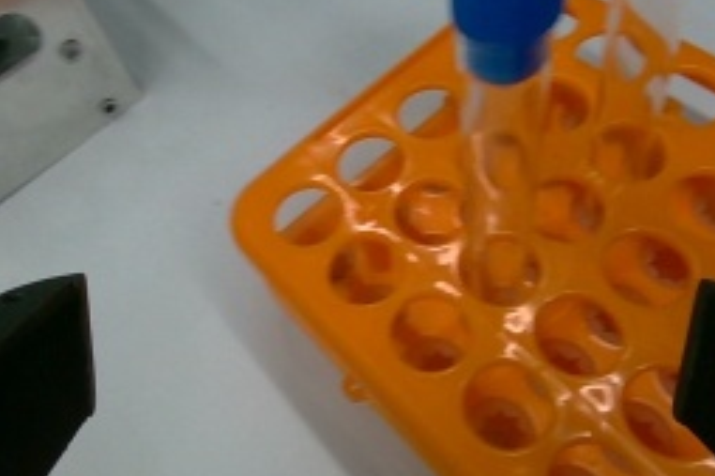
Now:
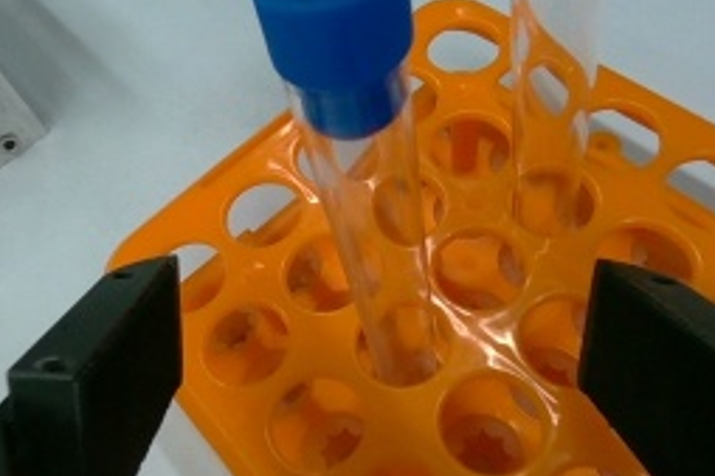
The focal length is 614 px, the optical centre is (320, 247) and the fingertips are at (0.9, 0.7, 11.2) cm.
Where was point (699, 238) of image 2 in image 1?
out of view
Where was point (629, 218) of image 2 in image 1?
[698, 167]
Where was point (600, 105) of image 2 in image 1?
[673, 71]
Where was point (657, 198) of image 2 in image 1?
out of view
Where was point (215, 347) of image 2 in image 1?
[332, 275]
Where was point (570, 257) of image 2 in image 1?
[644, 200]
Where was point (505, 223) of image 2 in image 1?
[585, 171]
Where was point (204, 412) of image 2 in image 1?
[326, 322]
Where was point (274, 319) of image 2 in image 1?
[376, 257]
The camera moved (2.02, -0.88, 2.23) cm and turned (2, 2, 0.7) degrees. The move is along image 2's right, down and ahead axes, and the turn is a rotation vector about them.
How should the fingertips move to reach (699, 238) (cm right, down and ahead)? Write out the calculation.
Match in image 1: out of view, so can't triangulate
Depth ~ 12.1 cm
Right of the camera = (x - centre x) * depth / focal length = (699 - 320) * 12.1 / 614 = 7.5 cm
Down from the camera = (y - centre y) * depth / focal length = (238 - 247) * 12.1 / 614 = -0.2 cm
Offset = (right, down, depth) - fingertips = (7.5, -0.2, 12.1) - (0.9, 0.7, 11.2) = (6.6, -0.9, 0.9) cm
Between the fingers? no
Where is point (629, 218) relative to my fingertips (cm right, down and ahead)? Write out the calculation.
Match in image 1: (698, 167)
Lens distortion: small
Corrected for the turn = (698, 167) rotated by (-2, -2, -0.7) degrees = (667, 186)
Disparity in x = 667 - 629 = 38 px
Pixels from centre = 667 - 320 = 347 px
Depth = (focal length * move right - pixels from centre * move ahead) / disparity = (614 * 2.02 - 347 * 2.23) / 38 = (1240.28 - 773.81) / 38 = 466.47 / 38 = 12.3 cm
Right of the camera = (x - centre x) * depth / focal length = (629 - 320) * 12.3 / 614 = 6.2 cm
Down from the camera = (y - centre y) * depth / focal length = (218 - 247) * 12.3 / 614 = -0.6 cm
Offset = (right, down, depth) - fingertips = (6.2, -0.6, 12.3) - (0.9, 0.7, 11.2) = (5.3, -1.3, 1.1) cm
Between the fingers? no
